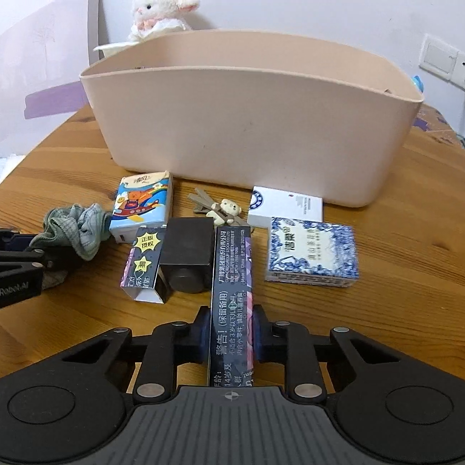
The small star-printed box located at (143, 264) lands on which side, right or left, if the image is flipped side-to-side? right
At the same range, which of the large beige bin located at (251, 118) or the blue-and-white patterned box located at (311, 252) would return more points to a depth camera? the large beige bin
